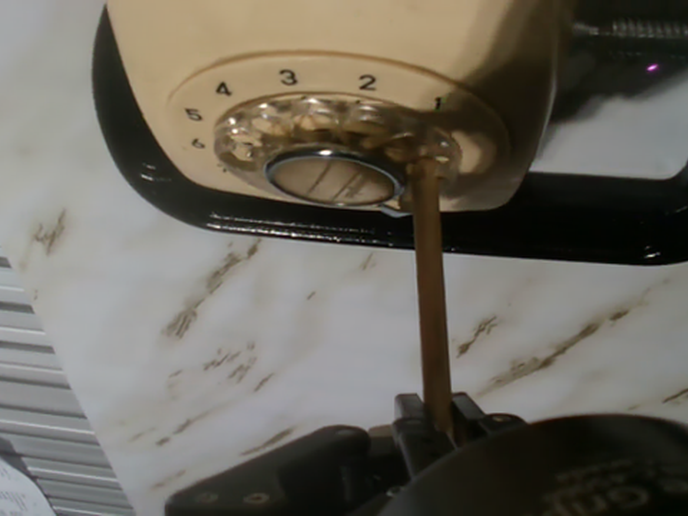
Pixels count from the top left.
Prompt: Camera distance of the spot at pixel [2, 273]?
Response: 40 cm

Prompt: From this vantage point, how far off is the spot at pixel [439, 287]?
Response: 17 cm

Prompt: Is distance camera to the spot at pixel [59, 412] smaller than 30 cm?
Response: No

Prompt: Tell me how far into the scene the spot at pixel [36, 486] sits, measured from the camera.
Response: 64 cm

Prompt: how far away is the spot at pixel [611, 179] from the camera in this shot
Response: 30 cm

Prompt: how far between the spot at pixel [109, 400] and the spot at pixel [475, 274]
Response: 31 cm

